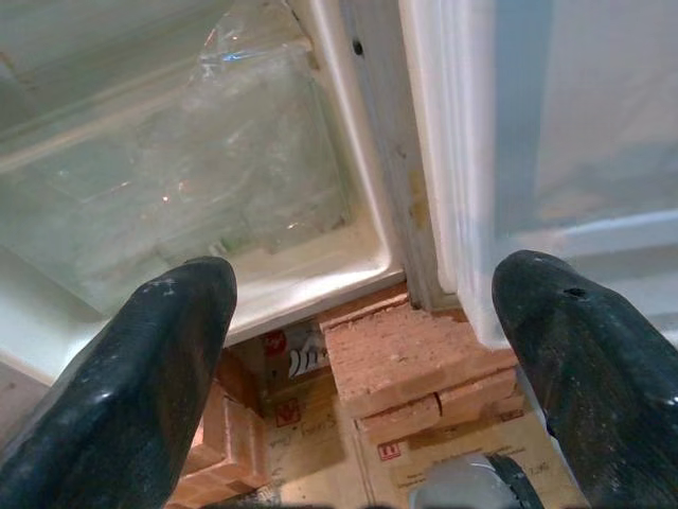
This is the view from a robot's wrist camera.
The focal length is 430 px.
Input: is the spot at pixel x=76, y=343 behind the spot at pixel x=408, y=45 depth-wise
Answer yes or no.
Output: yes
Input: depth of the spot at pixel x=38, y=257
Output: about 45.5 cm
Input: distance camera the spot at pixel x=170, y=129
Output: about 39.4 cm
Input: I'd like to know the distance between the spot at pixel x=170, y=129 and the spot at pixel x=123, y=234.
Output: about 13.9 cm
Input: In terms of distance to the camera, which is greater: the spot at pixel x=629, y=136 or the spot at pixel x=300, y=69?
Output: the spot at pixel x=300, y=69
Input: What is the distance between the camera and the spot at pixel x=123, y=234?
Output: about 46.3 cm
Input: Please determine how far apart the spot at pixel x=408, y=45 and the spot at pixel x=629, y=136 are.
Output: about 12.3 cm
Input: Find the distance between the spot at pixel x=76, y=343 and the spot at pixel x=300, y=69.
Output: about 39.4 cm
